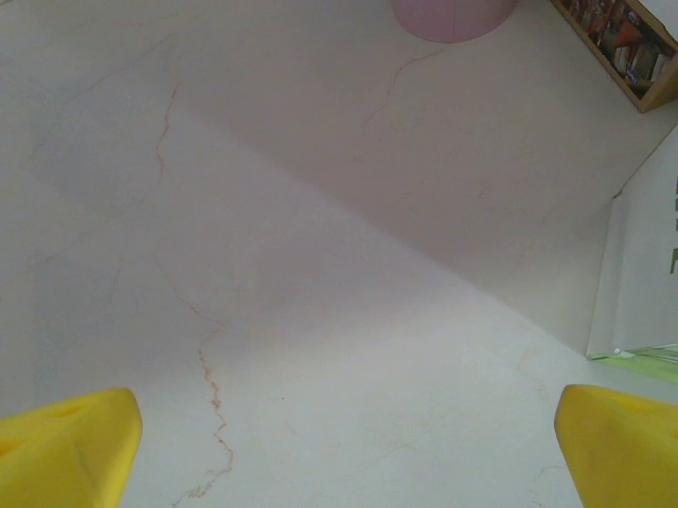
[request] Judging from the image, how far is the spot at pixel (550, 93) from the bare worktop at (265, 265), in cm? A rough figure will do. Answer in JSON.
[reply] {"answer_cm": 25}
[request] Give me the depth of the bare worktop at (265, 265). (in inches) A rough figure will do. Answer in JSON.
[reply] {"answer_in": 12}
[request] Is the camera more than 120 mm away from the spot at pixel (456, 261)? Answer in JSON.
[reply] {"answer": true}
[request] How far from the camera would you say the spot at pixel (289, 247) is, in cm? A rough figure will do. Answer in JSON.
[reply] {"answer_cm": 31}
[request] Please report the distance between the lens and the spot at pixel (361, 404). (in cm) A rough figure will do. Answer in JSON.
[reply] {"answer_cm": 27}
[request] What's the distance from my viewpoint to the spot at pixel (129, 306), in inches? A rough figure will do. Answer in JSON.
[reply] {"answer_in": 13}
